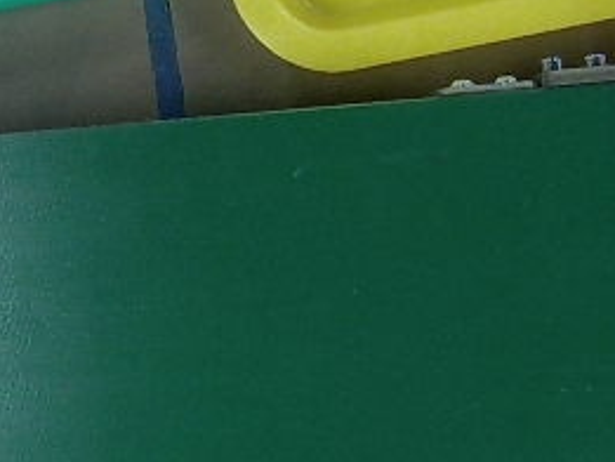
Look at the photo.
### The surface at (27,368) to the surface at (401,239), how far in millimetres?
131mm.

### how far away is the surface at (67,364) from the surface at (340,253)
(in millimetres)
97mm.

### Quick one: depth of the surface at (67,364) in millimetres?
365mm.

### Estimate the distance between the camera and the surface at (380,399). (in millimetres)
367mm.

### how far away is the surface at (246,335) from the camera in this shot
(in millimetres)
366mm.

